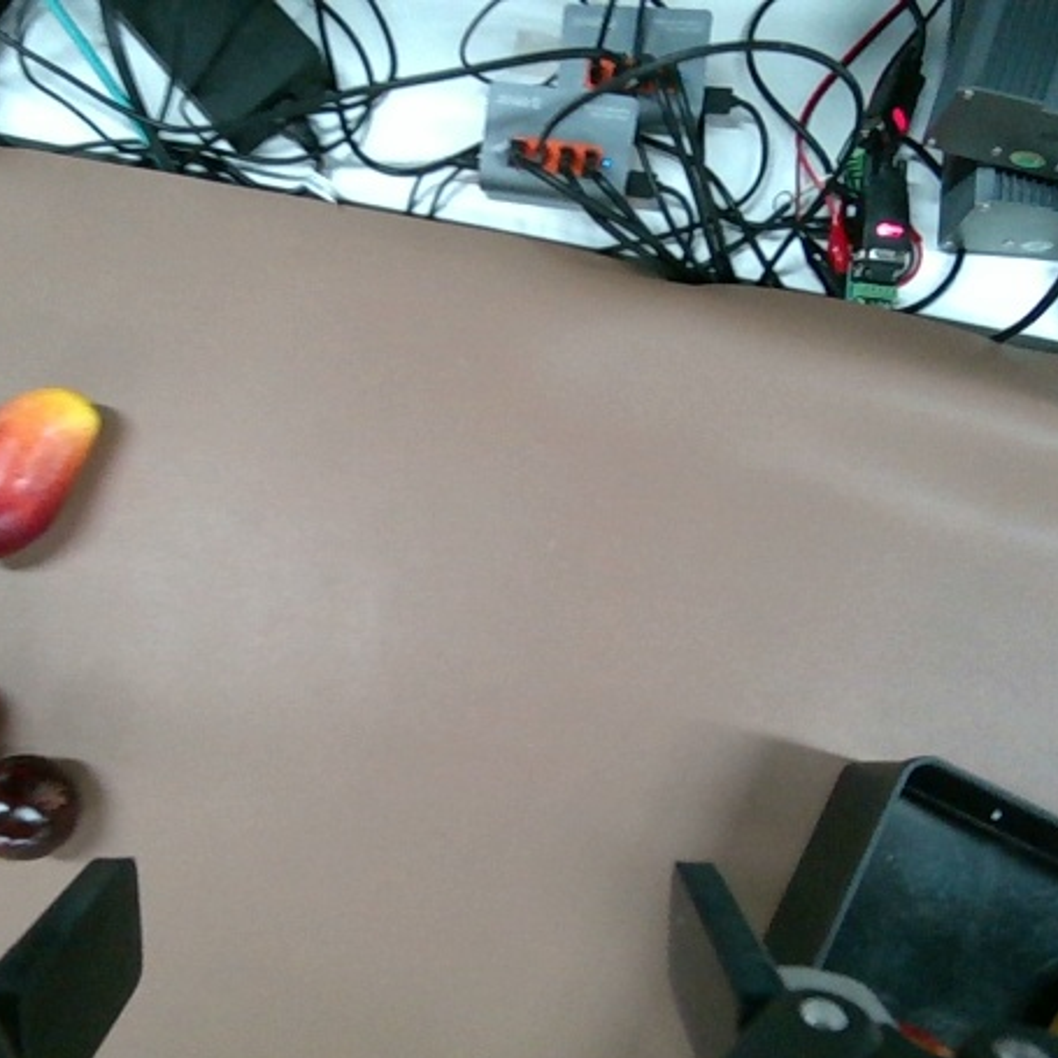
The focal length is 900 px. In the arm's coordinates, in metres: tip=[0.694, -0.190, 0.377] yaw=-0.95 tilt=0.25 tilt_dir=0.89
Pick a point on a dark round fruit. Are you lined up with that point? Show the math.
Dark round fruit: pixel (26, 803)
Going straight down, the gripper lands at: (490, 769)
Offset right in the picture ≈ -0.263 m
Offset up in the picture ≈ -0.014 m
Picture right, in the arm's axes = (cos(yaw), sin(yaw)) = (cos(-0.95), sin(-0.95)) = (0.582, -0.813)
Picture up, in the arm's axes = (-sin(yaw), cos(yaw)) = (0.813, 0.582)
Move = offset right · picture right + offset up · picture up = -0.263 · (0.582, -0.813) + (-0.014) · (0.813, 0.582) = (-0.164, 0.206) m
Goal = tip + move = (0.694, -0.190) + (-0.164, 0.206) = (0.530, 0.016) m
Distance to move = √((-0.164)² + 0.206²) = 0.263 m
Lined up (within 0.02 m)? 0.263 ≥ 0.02, so no
